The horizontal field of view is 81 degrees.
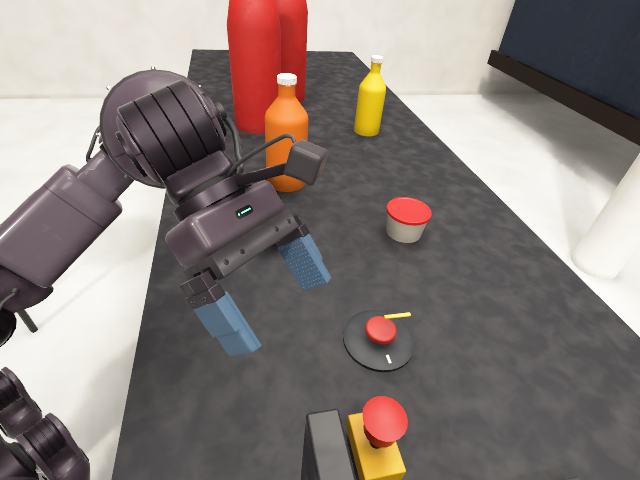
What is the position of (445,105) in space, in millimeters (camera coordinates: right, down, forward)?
(1487, -1594, 4421)

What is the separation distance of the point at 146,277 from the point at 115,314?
265 millimetres

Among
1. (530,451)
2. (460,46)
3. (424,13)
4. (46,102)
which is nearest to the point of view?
(530,451)

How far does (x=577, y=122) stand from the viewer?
426.5 centimetres

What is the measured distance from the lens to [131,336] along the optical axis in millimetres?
1754

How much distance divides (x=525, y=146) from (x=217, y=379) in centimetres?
391.3

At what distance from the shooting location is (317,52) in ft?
7.85

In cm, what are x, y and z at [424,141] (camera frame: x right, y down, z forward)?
(41.0, -38.6, 146.3)

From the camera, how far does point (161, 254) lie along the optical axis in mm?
886

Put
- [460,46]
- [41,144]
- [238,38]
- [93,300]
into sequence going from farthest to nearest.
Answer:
[460,46] > [41,144] > [93,300] > [238,38]

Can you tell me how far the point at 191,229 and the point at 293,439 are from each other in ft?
1.47

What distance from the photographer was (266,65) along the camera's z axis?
4.181 feet

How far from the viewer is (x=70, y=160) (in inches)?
115.45

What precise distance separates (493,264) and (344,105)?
1076 millimetres

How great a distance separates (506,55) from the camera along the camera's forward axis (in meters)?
3.90

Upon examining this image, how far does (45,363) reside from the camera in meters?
1.62

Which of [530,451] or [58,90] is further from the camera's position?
[58,90]

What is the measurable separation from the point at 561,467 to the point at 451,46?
4.72 meters

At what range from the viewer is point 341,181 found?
46.96 inches

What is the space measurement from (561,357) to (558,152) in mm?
3580

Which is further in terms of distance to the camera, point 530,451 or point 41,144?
point 41,144

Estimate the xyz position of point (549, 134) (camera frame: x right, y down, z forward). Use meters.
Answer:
(2.426, -1.115, 3.943)
